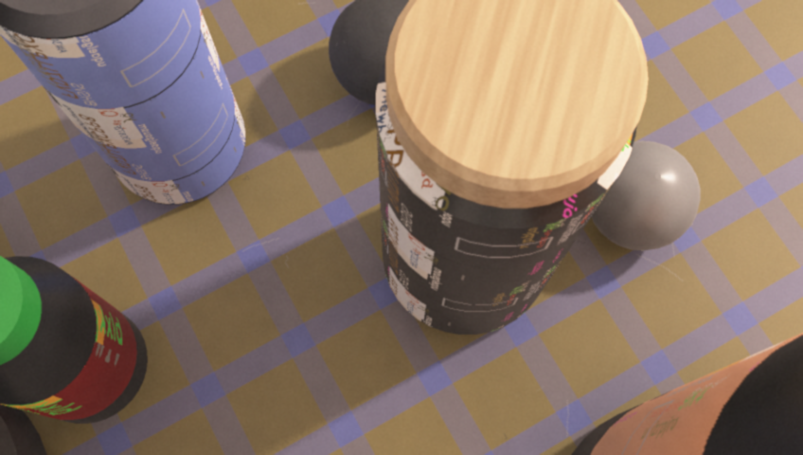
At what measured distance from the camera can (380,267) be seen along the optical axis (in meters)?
0.338

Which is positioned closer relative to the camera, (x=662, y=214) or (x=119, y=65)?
(x=119, y=65)

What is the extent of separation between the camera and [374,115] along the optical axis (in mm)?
357

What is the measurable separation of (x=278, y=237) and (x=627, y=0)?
175 mm

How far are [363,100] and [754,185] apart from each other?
15.6cm

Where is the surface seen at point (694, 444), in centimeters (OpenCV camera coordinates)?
(5.7, 4.2, 17.5)

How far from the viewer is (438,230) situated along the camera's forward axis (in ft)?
0.718

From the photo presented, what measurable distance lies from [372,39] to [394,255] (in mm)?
87

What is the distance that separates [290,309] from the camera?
333mm

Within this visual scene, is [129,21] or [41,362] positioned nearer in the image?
[129,21]

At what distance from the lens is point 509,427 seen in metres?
0.321

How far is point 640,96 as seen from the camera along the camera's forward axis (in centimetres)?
19.2

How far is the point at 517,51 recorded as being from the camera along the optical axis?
0.637 feet

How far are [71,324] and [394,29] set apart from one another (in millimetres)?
131

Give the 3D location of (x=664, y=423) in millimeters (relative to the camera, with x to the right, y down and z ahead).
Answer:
(61, 46, 209)

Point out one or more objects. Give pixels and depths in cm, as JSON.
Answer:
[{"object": "jar", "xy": [498, 147], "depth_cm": 18.7}]

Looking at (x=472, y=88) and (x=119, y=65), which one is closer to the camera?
(x=472, y=88)

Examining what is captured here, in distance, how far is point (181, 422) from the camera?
12.62 inches
